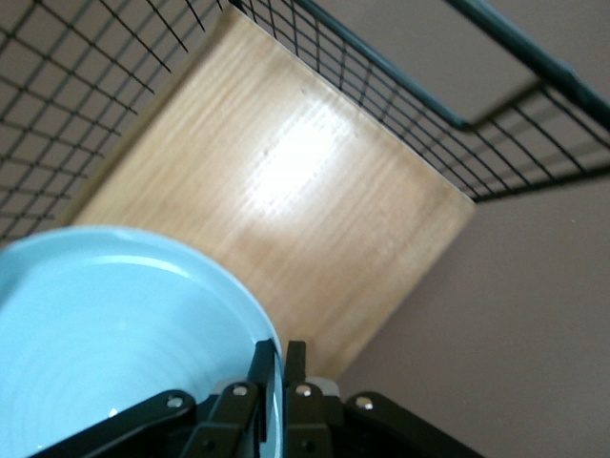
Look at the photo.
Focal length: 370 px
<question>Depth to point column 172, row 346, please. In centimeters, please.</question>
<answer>17.3 centimeters.</answer>
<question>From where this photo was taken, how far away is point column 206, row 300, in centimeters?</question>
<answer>17.2 centimeters.</answer>
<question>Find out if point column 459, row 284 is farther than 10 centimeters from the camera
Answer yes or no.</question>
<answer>Yes.</answer>
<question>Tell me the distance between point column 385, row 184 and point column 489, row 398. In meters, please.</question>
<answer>0.266 meters.</answer>
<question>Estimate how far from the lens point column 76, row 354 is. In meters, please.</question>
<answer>0.170 meters.</answer>
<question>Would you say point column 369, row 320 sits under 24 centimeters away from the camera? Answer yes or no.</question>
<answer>Yes.</answer>
